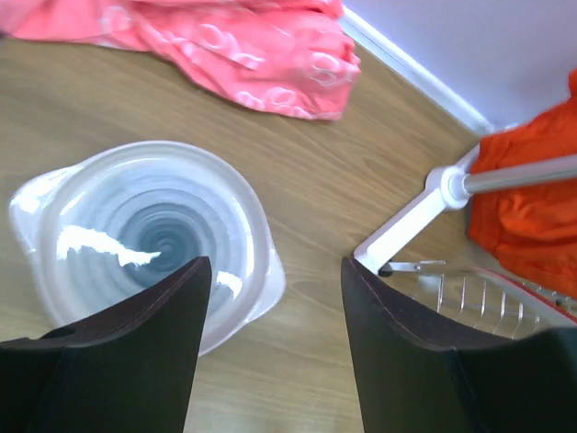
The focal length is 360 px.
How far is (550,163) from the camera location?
0.36 meters

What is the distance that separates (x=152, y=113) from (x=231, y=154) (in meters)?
0.08

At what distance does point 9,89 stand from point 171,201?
0.15m

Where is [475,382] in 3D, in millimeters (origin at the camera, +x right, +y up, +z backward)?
(25, -23, -48)

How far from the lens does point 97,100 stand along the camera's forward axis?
0.31 m

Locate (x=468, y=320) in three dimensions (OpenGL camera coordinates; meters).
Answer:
(0.247, -0.143, -0.489)

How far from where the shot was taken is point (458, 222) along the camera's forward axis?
1.634 feet

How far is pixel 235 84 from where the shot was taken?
0.34 metres

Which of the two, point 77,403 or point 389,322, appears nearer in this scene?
point 77,403

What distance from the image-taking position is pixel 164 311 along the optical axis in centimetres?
9.5

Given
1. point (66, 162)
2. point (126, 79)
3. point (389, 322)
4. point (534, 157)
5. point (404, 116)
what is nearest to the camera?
point (389, 322)

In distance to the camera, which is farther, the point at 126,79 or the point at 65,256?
the point at 126,79

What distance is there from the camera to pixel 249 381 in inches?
13.41

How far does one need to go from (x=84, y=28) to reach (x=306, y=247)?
0.919 feet

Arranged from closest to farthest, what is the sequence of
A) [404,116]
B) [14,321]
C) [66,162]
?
1. [14,321]
2. [66,162]
3. [404,116]

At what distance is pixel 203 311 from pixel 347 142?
333 mm

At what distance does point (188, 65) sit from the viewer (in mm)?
330

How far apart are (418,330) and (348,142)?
0.37 m

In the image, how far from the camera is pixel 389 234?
0.41m

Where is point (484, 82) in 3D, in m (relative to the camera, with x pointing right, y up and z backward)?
(0.273, 0.187, -0.496)

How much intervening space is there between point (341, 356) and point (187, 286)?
317 mm

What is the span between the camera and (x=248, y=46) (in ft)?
1.04

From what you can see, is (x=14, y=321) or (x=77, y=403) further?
(x=14, y=321)
